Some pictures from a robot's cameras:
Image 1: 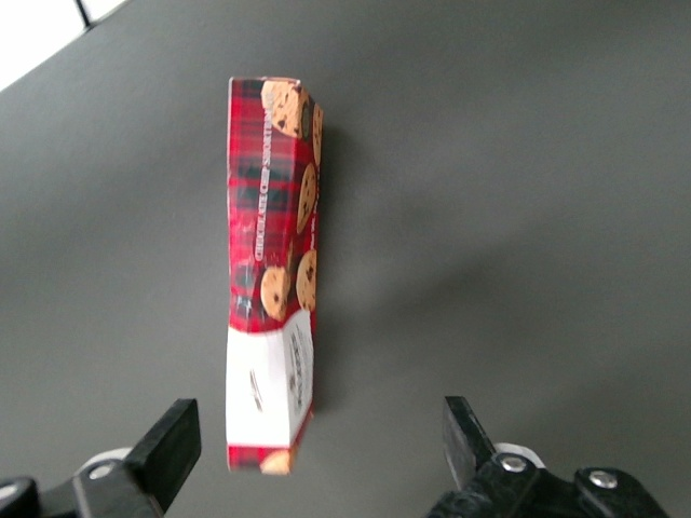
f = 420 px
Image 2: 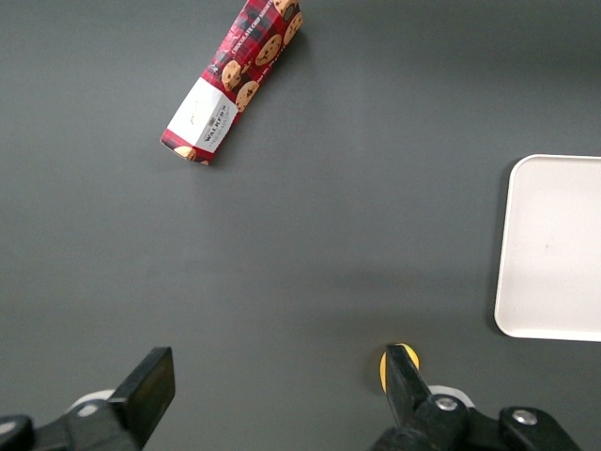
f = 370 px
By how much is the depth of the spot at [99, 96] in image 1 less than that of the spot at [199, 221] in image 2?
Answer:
21.4 cm
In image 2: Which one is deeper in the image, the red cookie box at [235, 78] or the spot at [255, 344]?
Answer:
the spot at [255, 344]
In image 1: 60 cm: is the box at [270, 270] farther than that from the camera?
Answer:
no
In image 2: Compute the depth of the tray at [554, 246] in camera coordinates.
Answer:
roughly 52.3 cm
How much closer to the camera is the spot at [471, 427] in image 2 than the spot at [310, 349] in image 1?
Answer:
21.4 cm
